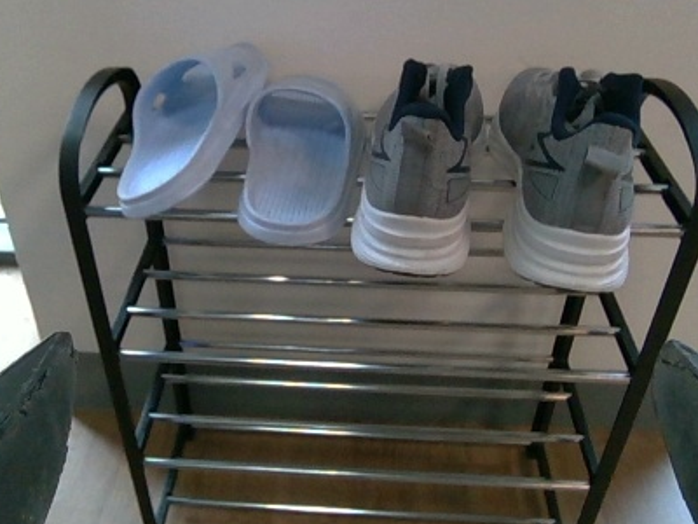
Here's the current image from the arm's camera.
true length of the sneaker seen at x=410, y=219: 14.6 cm
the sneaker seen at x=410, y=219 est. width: 6.8 cm
